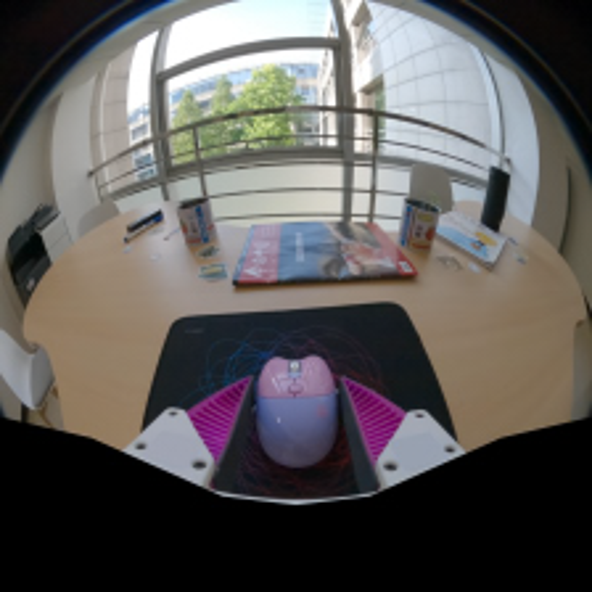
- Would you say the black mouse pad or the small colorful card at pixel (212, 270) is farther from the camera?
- the small colorful card
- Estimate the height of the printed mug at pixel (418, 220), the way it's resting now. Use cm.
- 8.2 cm
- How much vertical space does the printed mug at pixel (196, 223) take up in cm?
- 8.2 cm
